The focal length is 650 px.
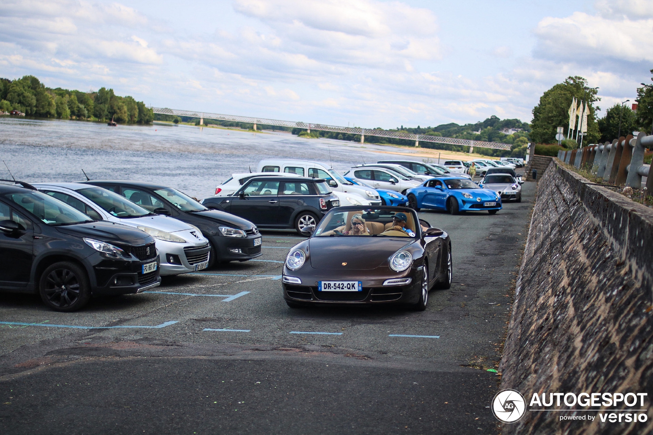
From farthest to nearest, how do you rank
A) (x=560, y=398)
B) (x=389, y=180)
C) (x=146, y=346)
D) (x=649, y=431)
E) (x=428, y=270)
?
(x=389, y=180), (x=428, y=270), (x=146, y=346), (x=560, y=398), (x=649, y=431)

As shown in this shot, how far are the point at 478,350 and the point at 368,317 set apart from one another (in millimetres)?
1989

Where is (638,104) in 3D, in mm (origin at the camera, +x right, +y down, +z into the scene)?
(30828, -11185, 63781)

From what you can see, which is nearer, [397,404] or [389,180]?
[397,404]

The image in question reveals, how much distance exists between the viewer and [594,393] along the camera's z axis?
299 centimetres

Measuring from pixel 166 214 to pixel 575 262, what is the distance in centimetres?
846

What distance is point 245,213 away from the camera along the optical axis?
17.5 meters

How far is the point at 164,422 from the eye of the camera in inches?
167

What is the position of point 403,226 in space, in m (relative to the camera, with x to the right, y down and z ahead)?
(1.08, 0.12, 9.05)

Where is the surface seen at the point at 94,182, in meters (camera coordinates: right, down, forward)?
(-4.56, -0.70, 12.73)

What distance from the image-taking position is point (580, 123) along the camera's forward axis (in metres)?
52.5

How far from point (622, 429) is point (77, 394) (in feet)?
12.4

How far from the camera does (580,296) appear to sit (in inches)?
162

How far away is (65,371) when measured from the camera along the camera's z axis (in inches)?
211

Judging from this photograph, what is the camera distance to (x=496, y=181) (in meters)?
31.3

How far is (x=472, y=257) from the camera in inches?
535

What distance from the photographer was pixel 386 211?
9320 mm

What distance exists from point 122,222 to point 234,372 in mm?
5916

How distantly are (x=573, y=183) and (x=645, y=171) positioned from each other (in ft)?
4.13

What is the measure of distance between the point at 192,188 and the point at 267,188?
25214 mm

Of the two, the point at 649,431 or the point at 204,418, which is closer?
the point at 649,431

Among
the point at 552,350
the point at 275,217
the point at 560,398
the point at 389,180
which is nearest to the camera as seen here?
the point at 560,398
